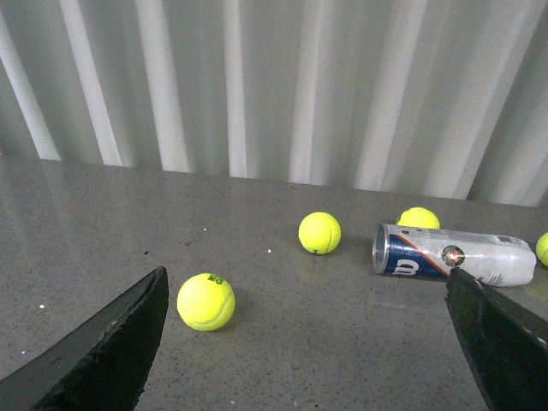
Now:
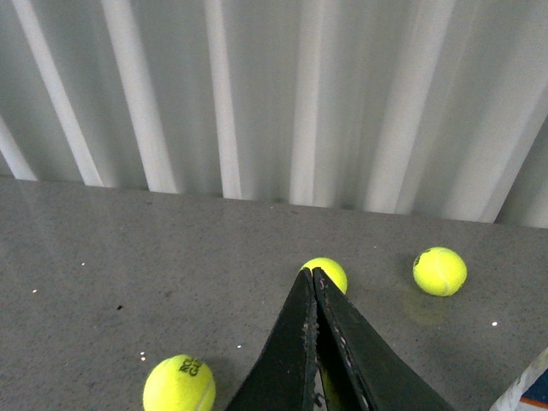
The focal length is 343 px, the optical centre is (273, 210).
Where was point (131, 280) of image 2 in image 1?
[154, 234]
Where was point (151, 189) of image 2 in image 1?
[165, 169]
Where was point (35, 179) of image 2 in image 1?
[59, 159]
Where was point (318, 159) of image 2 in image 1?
[315, 140]
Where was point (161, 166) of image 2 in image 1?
[176, 146]
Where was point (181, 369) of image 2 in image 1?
[209, 279]
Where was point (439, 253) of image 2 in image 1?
[417, 210]
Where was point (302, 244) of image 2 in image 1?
[301, 211]
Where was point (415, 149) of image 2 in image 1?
[397, 131]
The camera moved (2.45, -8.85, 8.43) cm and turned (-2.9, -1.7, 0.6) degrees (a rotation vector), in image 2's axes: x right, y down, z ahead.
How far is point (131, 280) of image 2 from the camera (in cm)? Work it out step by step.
Match in image 1: (154, 234)
Lens distortion: small
Without the rotation = (154, 234) rotated by (2.9, 1.7, -0.6) degrees = (166, 218)
Disparity in y = 218 - 280 = -62 px
Pixels from centre = 218 - 210 = 8 px
Depth = (focal length × move down - pixels from centre × move ahead) / disparity = (343 × (-8.85) - 8 × 8.43) / (-62) = (-3035.55 - 67.44) / (-62) = -3102.99 / (-62) = 50.0 cm
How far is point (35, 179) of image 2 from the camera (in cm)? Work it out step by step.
Match in image 1: (59, 159)
Lens distortion: small
Without the rotation = (59, 159) rotated by (2.9, 1.7, -0.6) degrees = (71, 144)
Disparity in x = 71 - 35 = 36 px
Pixels from centre = 71 - 273 = -202 px
Depth = (focal length × move right - pixels from centre × move ahead) / disparity = (343 × 2.45 - (-202) × 8.43) / 36 = (840.35 - (-1702.86)) / 36 = 2543.21 / 36 = 70.6 cm
